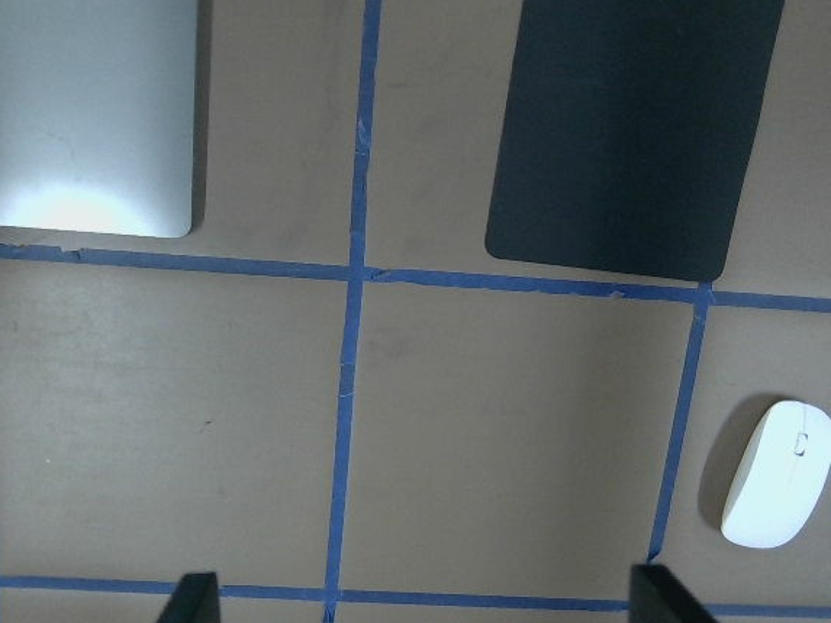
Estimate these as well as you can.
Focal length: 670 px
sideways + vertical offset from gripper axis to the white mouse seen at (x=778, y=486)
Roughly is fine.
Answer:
right by 28 cm and down by 8 cm
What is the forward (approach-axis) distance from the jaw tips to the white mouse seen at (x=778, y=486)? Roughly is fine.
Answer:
31 cm
